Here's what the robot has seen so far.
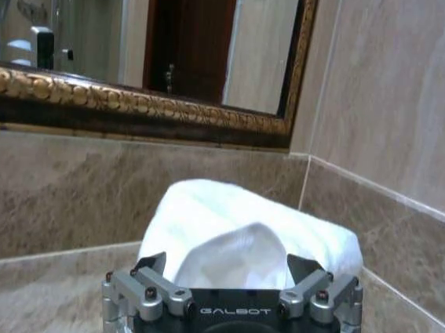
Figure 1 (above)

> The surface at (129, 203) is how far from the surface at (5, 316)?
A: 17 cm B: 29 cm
A
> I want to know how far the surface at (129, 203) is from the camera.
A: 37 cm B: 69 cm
A
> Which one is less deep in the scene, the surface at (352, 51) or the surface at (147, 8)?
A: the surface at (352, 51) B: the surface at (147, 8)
A
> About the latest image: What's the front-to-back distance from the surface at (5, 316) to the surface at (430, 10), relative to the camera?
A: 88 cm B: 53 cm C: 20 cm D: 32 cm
C
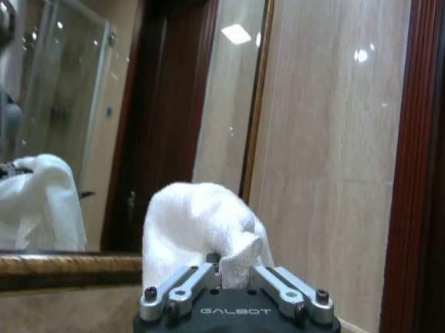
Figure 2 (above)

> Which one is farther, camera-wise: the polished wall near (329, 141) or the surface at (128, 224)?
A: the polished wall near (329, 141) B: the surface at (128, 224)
B
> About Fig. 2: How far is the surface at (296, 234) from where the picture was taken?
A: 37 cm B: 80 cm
B
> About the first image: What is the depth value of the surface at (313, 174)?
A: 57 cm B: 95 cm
A
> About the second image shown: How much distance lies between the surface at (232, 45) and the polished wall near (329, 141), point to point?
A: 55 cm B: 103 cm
A
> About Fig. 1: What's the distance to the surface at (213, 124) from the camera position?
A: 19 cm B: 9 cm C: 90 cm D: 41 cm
D
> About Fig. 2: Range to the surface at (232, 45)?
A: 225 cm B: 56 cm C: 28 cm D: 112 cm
D
